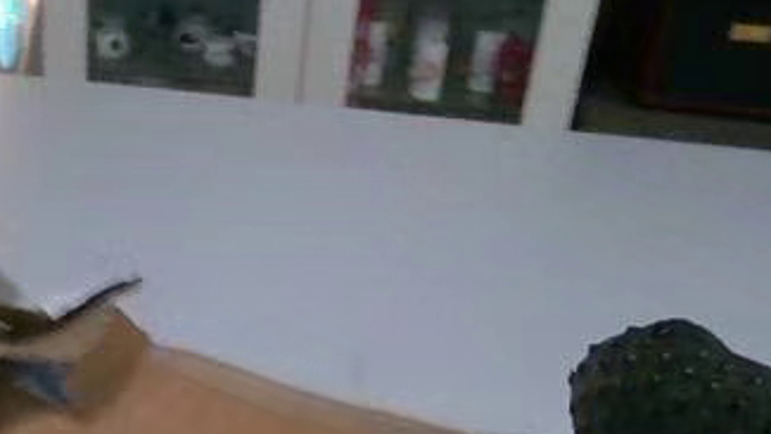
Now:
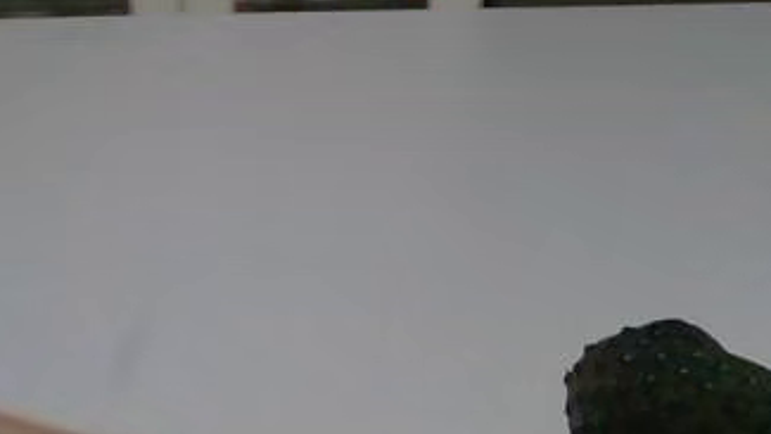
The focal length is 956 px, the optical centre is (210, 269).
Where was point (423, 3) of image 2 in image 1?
[517, 119]
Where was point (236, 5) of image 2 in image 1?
[348, 97]
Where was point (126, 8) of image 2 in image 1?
[249, 88]
